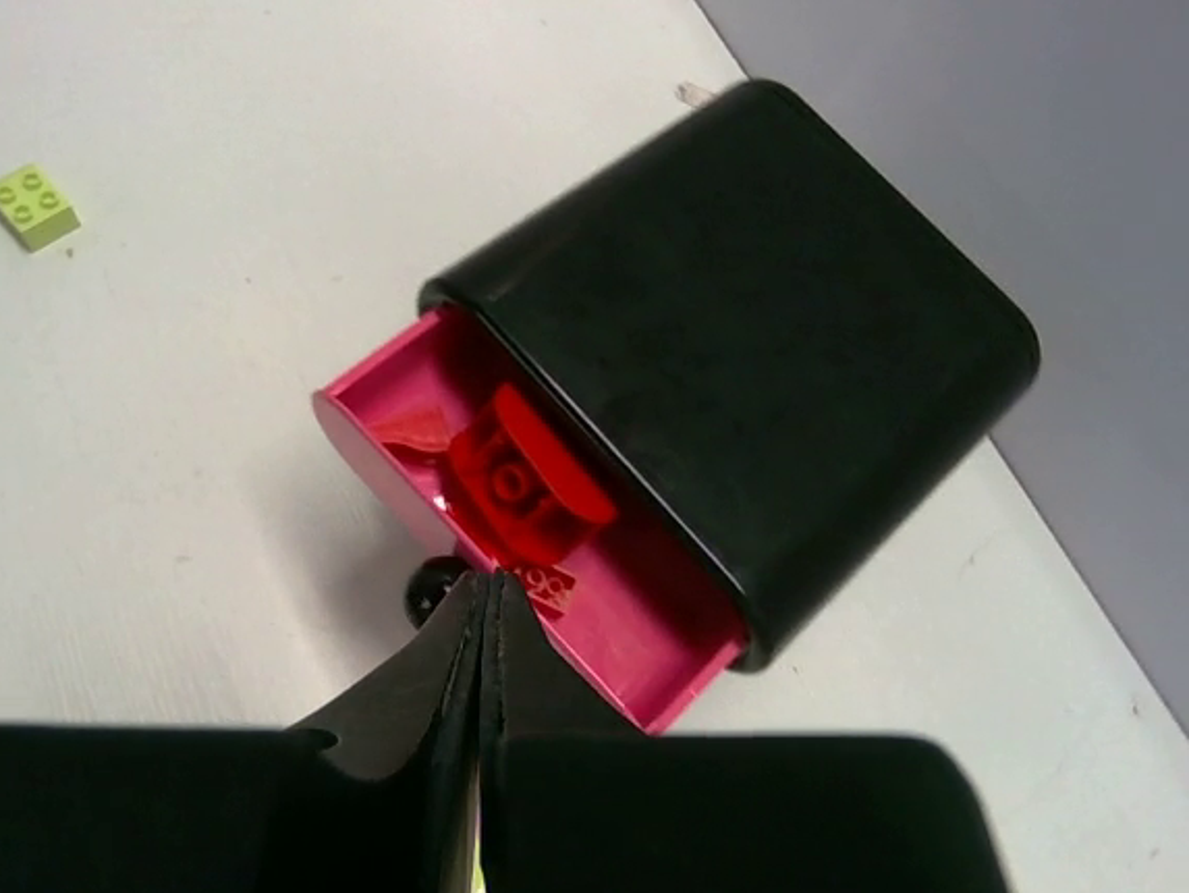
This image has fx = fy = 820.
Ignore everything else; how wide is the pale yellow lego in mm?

43 mm

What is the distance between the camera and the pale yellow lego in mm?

455 mm

